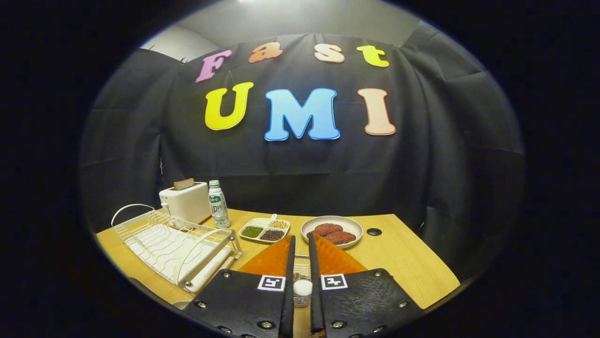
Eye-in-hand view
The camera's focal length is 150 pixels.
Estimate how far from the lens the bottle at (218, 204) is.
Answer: Approximately 466 millimeters.
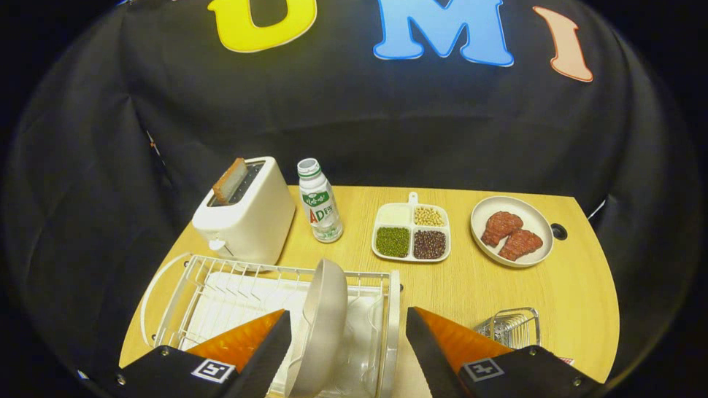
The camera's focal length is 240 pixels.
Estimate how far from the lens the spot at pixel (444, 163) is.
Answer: Approximately 636 millimeters.
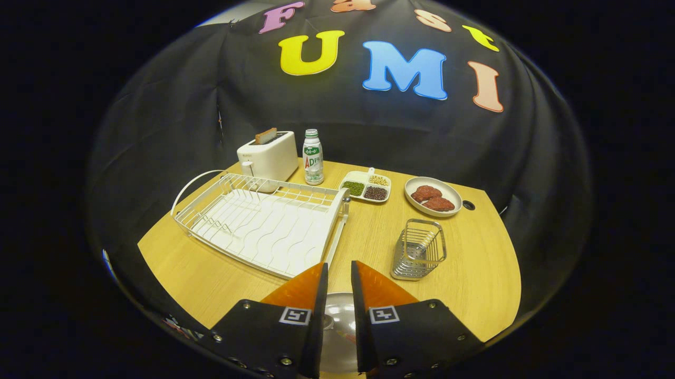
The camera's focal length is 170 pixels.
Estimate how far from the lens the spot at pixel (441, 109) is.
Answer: Approximately 540 millimeters.
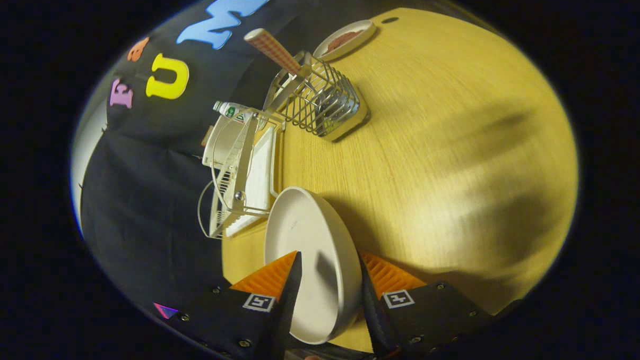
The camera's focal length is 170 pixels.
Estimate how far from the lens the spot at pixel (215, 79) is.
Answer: Approximately 538 millimeters.
